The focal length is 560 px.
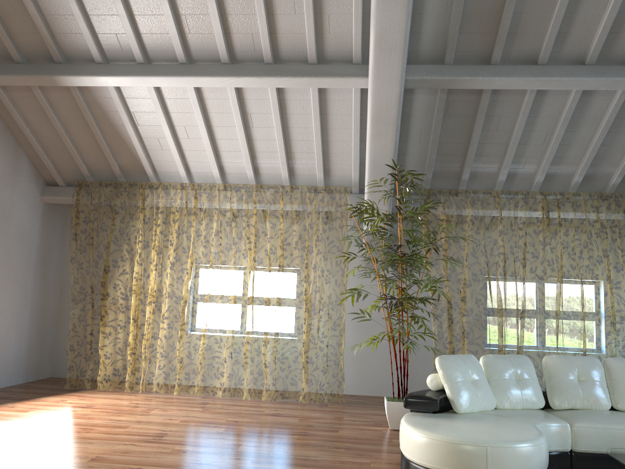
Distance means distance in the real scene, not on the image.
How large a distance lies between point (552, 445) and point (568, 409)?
0.59 meters

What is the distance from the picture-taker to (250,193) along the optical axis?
14862 mm

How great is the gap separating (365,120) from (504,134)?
1.50 m

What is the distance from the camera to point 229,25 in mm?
5197

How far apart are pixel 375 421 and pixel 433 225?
25.8ft

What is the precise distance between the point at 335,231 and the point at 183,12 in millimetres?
9196

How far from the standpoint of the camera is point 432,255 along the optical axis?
1268cm

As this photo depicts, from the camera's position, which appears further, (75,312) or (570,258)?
(75,312)

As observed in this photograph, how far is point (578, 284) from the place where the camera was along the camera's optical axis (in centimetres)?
1142

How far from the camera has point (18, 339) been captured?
692 cm

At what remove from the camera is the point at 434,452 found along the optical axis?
3.38 meters

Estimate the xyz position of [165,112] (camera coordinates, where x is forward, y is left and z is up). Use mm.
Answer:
(6188, 1616, 1343)

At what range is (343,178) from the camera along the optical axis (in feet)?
22.7

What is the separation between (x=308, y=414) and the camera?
19.1ft

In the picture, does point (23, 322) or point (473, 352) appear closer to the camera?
point (23, 322)

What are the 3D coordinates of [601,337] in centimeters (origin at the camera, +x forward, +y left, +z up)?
(1080, -553, -197)

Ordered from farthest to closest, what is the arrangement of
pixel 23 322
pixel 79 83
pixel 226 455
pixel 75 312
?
1. pixel 75 312
2. pixel 23 322
3. pixel 79 83
4. pixel 226 455

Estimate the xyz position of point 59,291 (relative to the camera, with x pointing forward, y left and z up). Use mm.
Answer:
(7830, 3529, -796)

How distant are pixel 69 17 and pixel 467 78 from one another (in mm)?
3759

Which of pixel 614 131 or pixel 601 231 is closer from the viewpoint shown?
pixel 614 131

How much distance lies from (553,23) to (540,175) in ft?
6.78

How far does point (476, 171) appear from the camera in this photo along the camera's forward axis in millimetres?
6619

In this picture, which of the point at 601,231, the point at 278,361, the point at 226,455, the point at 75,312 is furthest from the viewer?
the point at 75,312
